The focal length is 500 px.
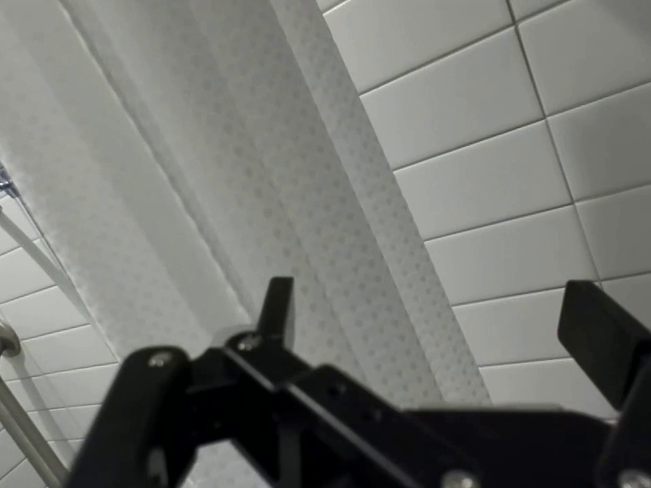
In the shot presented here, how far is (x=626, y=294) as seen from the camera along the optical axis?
414 millimetres

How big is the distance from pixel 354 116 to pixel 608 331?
19.4 cm

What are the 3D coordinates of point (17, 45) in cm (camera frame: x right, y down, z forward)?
(-11.8, -7.6, 19.3)

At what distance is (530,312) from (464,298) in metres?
0.061

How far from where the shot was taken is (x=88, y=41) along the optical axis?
199mm

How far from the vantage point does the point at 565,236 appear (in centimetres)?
41.6

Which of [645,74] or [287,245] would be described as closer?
[287,245]

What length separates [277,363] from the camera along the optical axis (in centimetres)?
10.7

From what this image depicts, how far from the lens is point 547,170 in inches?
15.78

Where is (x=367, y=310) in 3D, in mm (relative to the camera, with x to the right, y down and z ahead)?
(23, 35, 265)

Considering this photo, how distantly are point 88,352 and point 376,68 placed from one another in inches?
27.57

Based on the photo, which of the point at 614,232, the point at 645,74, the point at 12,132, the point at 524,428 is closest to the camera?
the point at 524,428

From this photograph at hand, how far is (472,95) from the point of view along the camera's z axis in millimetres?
403

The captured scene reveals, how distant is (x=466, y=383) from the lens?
0.338 meters

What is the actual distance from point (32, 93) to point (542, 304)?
1.378 feet

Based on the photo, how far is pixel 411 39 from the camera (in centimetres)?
40.7

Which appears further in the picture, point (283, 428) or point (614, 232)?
point (614, 232)

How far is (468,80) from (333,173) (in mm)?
207

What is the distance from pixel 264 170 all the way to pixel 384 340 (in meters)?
0.112

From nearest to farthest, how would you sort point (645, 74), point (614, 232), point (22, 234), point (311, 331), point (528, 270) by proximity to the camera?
point (311, 331) < point (645, 74) < point (614, 232) < point (528, 270) < point (22, 234)

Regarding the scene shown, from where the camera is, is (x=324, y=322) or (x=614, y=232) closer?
(x=324, y=322)

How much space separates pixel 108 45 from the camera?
7.89 inches

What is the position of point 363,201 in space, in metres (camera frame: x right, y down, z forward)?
(0.022, -0.025, 0.289)
